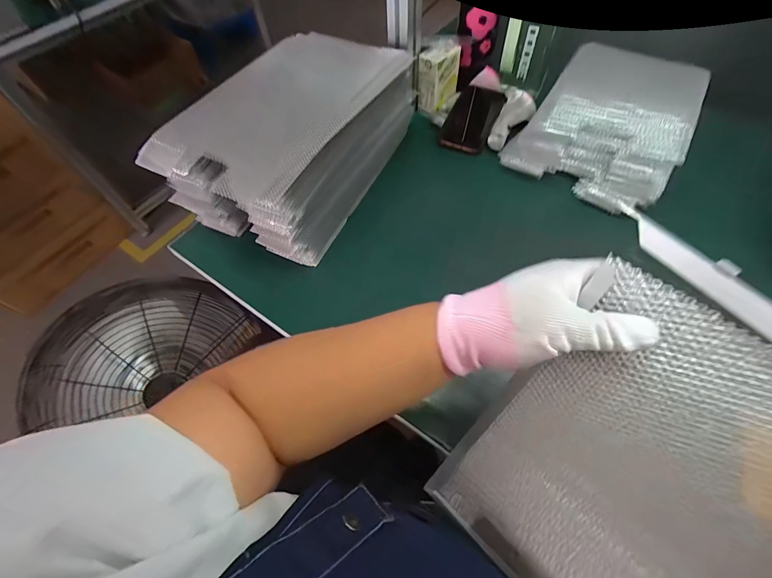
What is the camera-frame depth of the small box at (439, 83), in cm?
64.4
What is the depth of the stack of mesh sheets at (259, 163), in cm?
55.7
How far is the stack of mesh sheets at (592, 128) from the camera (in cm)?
58.2
